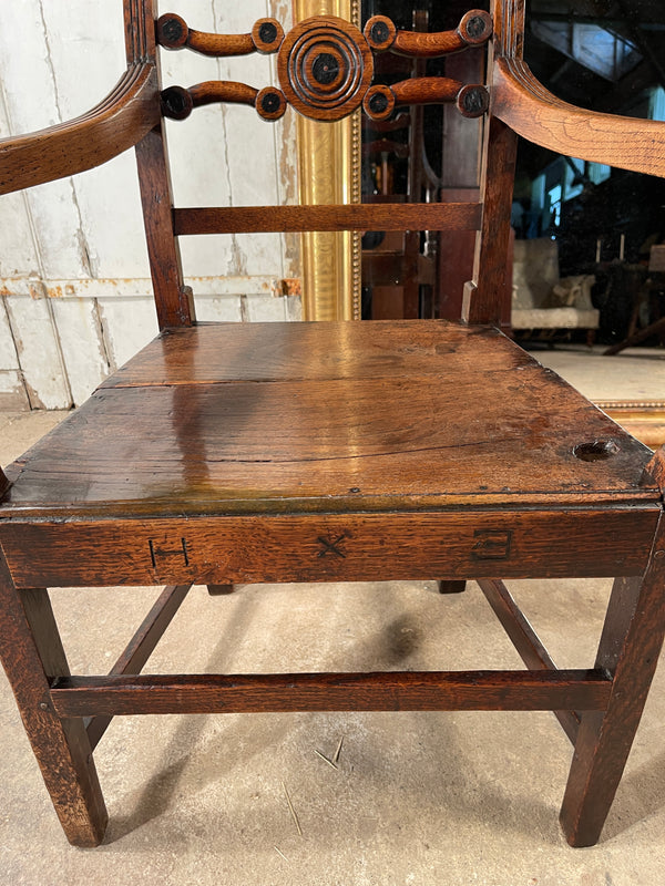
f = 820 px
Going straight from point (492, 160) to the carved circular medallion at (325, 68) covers 0.202 m.
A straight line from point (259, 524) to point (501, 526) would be 0.173 m long.
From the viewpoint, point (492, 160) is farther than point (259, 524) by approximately 0.294 m.
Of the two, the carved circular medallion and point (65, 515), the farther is the carved circular medallion.
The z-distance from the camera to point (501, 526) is 0.587 m.
